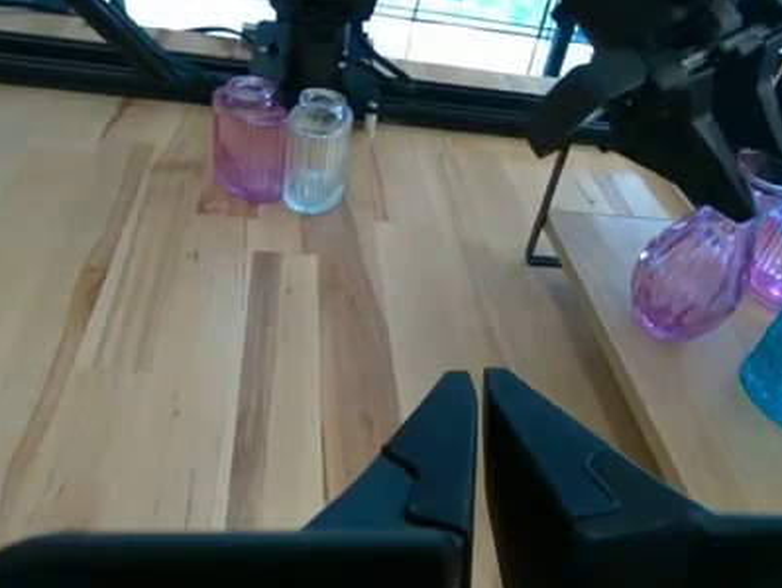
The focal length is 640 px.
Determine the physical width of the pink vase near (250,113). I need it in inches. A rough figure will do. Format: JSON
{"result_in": 2}
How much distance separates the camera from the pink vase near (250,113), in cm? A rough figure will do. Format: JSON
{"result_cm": 46}
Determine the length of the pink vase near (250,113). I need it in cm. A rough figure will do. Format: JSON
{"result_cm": 9}
